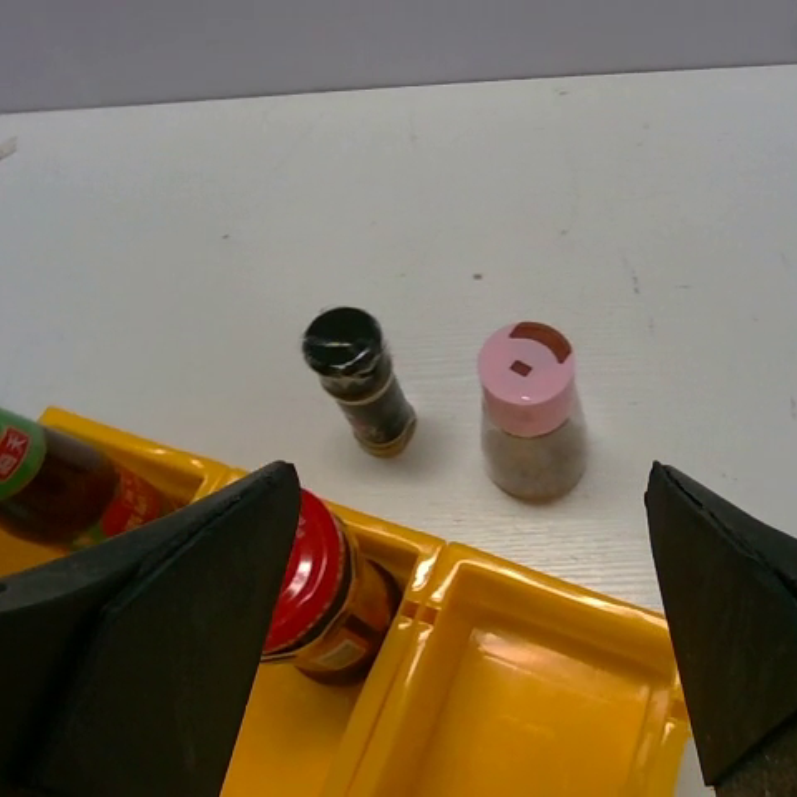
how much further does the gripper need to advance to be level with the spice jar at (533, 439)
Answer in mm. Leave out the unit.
113
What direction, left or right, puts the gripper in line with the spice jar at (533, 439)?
right
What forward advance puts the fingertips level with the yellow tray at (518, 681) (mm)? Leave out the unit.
22
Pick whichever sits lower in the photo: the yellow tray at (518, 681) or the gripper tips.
the yellow tray at (518, 681)
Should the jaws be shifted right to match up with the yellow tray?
yes
